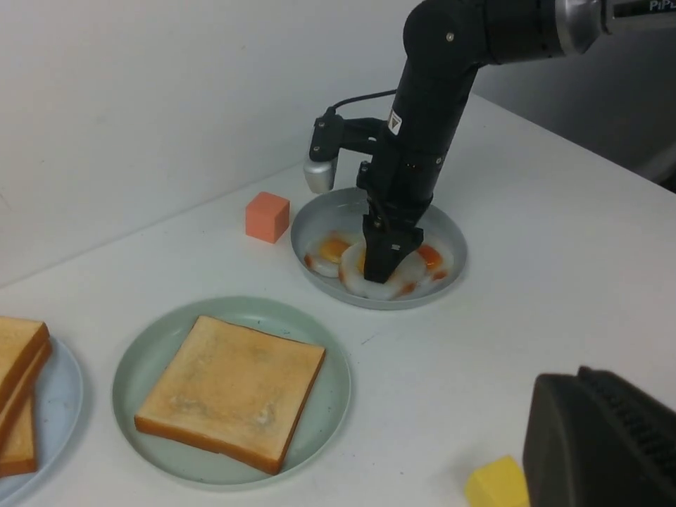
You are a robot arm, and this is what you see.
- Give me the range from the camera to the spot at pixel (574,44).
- It's roughly 42.3 centimeters from the lens.
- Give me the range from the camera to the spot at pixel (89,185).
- It's roughly 60.4 centimeters from the lens.
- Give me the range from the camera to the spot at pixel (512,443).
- It's roughly 51.3 centimeters from the lens.
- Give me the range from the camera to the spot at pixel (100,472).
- It's roughly 46.1 centimeters from the lens.
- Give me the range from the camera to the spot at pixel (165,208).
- It's roughly 68.5 centimeters from the lens.
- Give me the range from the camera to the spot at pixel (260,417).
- It's roughly 48.4 centimeters from the lens.
